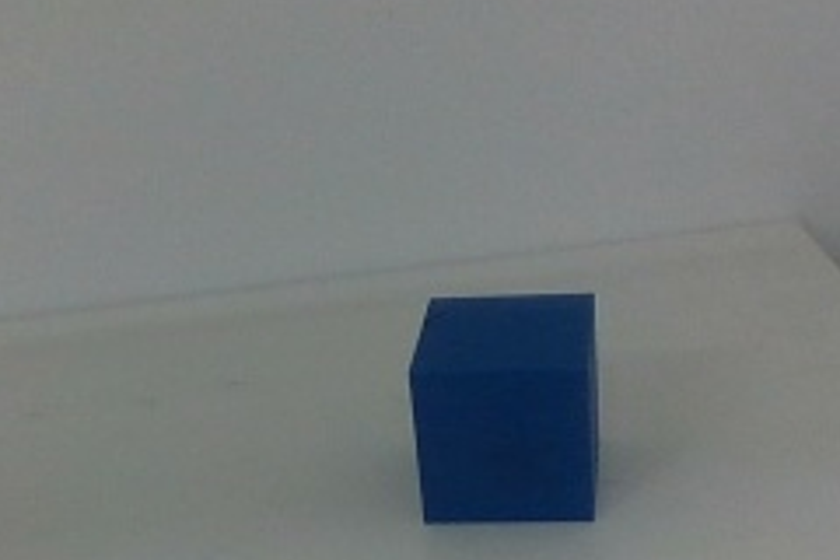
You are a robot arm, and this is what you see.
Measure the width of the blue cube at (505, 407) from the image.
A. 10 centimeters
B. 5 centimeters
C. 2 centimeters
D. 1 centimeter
B. 5 centimeters
